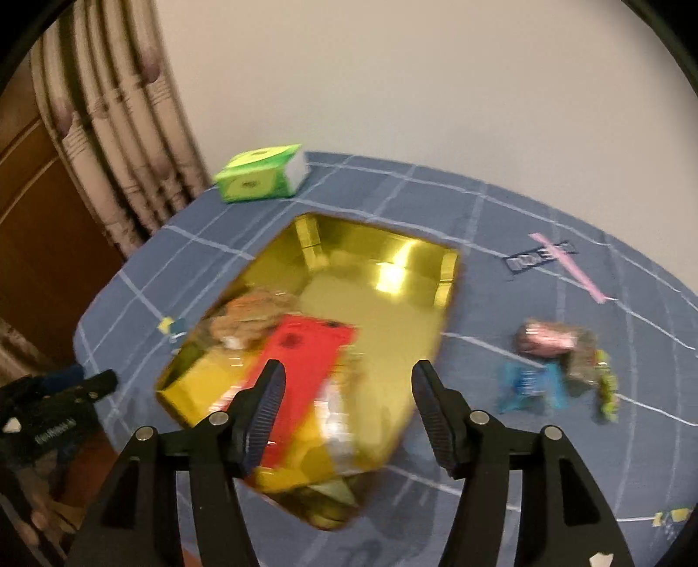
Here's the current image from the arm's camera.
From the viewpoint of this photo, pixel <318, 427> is 14.7 centimeters away.
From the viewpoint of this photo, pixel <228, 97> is 49.2 centimeters away.
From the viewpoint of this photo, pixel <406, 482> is 15.3 centimeters away.
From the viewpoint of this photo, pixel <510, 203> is 33.5 centimeters away.
